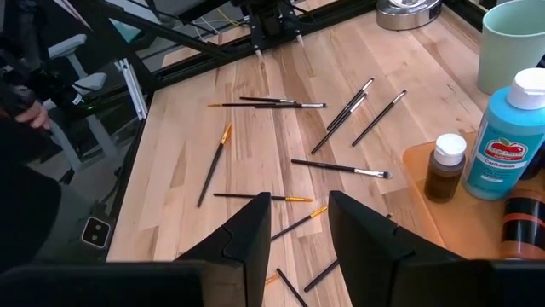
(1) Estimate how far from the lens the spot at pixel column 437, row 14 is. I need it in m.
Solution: Around 0.558 meters.
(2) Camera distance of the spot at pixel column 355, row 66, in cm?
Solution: Approximately 54.7 centimeters.
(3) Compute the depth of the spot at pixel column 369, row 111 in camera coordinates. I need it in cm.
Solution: It's 46.6 centimeters away.
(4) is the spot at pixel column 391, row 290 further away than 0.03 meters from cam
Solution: Yes
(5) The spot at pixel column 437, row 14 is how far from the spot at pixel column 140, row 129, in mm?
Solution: About 695 millimeters apart.
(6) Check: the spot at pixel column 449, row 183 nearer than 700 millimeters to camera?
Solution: Yes
